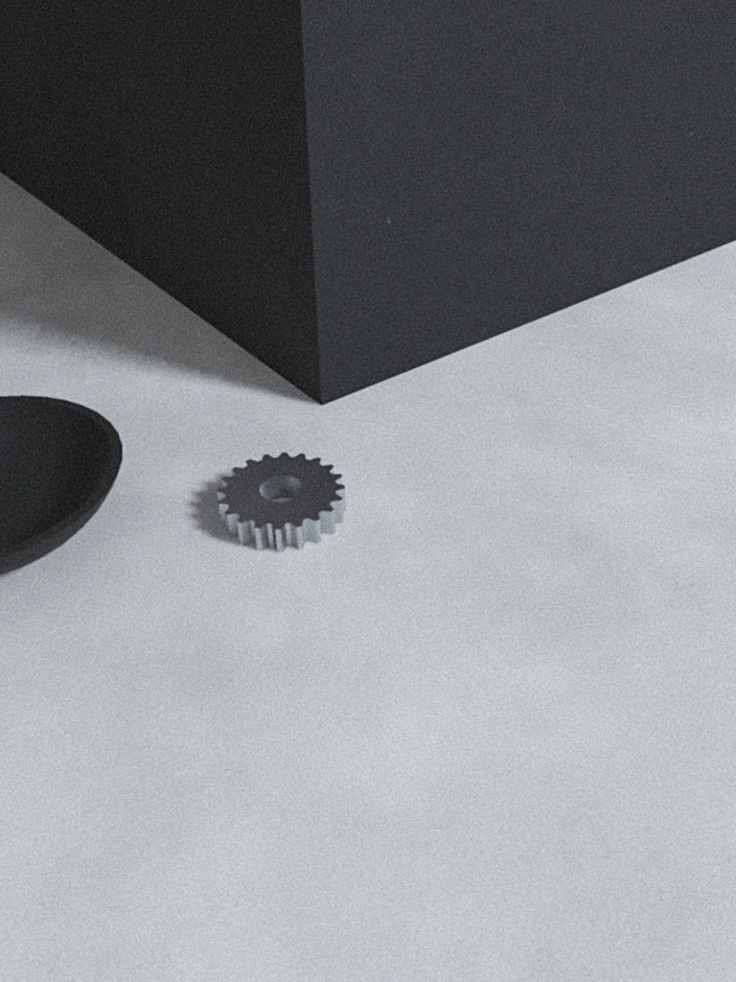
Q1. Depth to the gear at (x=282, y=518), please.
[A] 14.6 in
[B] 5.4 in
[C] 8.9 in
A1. C

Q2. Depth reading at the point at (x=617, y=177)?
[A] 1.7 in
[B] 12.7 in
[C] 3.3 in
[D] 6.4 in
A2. B

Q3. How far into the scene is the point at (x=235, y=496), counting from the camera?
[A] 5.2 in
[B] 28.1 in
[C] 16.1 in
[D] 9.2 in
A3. D

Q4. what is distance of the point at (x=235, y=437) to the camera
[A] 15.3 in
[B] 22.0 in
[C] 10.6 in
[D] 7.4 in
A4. C

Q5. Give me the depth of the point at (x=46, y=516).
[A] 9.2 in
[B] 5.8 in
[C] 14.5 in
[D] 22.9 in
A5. A

